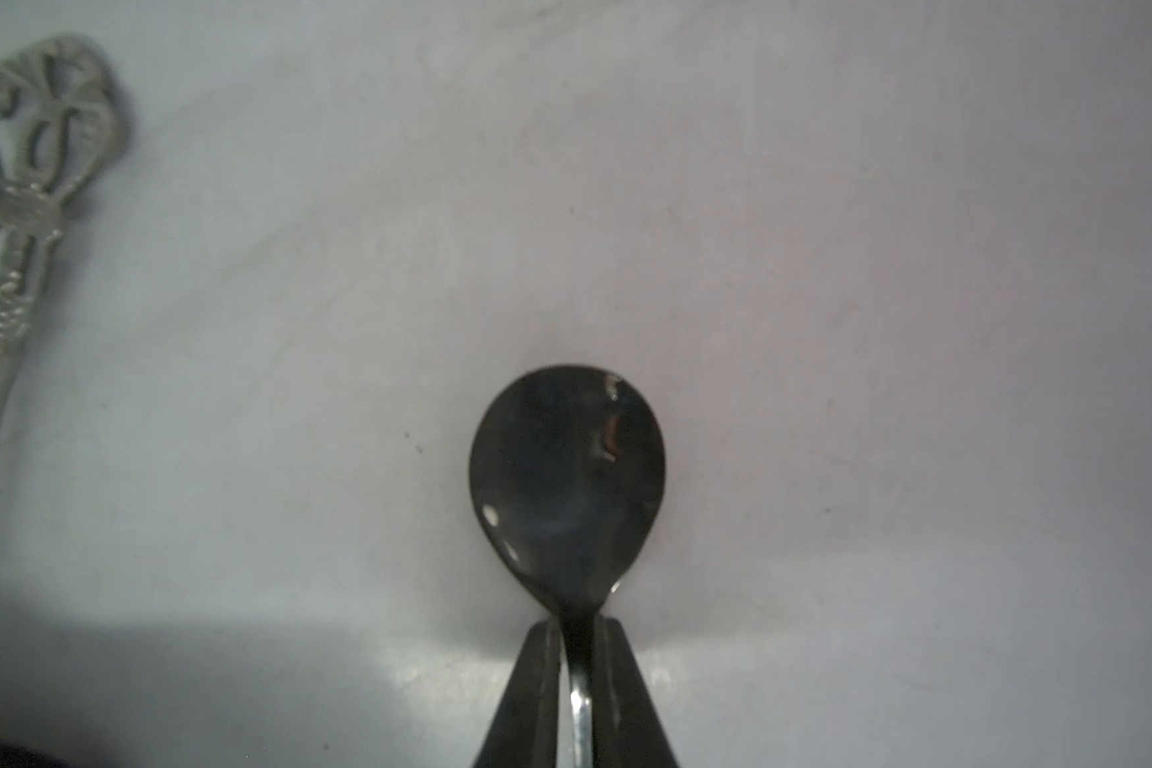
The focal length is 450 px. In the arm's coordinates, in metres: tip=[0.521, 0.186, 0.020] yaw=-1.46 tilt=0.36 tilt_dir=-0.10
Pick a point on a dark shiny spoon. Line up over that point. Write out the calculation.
Dark shiny spoon: pixel (568, 474)
Spot straight below the gripper: (576, 645)
Gap right in the image ≈ -0.003 m
Gap up in the image ≈ 0.038 m
Image right, in the arm's axes = (cos(yaw), sin(yaw)) = (cos(-1.46), sin(-1.46)) = (0.111, -0.994)
Image up, in the arm's axes = (-sin(yaw), cos(yaw)) = (0.994, 0.111)
Move = gap right · image right + gap up · image up = -0.003 · (0.111, -0.994) + 0.038 · (0.994, 0.111) = (0.037, 0.007) m
New position = tip + move = (0.521, 0.186) + (0.037, 0.007) = (0.558, 0.193) m
Distance to move = √(0.037² + 0.007²) = 0.038 m
Lined up already (within 0.02 m)? 0.038 ≥ 0.02, so no
